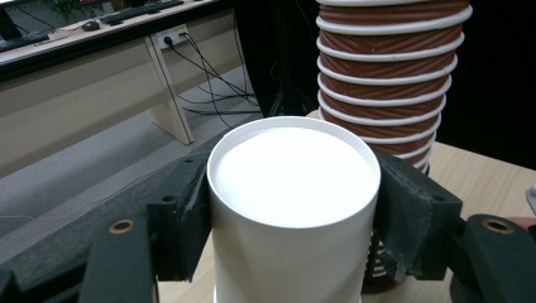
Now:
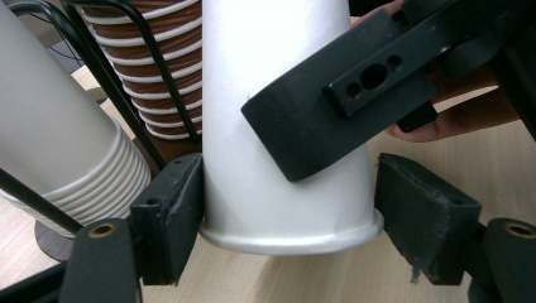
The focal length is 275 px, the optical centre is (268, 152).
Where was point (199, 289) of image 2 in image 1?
out of view
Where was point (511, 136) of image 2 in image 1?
out of view
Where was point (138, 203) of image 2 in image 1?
on the gripper
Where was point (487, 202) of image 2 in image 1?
out of view
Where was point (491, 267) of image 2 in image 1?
on the gripper
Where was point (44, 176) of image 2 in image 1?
out of view
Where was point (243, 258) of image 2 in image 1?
out of view
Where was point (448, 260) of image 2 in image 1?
on the gripper
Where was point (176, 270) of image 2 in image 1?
on the gripper
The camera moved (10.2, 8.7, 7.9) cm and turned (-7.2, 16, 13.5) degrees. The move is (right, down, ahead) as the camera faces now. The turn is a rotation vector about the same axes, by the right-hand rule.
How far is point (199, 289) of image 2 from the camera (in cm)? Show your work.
Match in image 1: out of view, so can't triangulate
Depth ≈ 16.3 cm
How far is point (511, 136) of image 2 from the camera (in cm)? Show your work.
Match in image 1: out of view, so can't triangulate
Depth ≈ 20.9 cm
